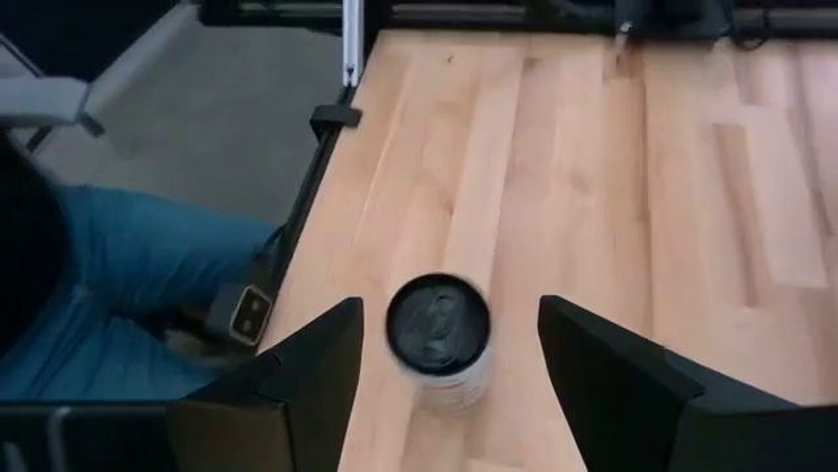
Q: remaining gripper advance to the dark-topped silver can (centimeters)? Digits only.
A: 8.5
Q: What's the image-vertical offset of the dark-topped silver can from the gripper's line in the wrist camera (centimeters)? Digits only. Count down as positive.
A: 6.7
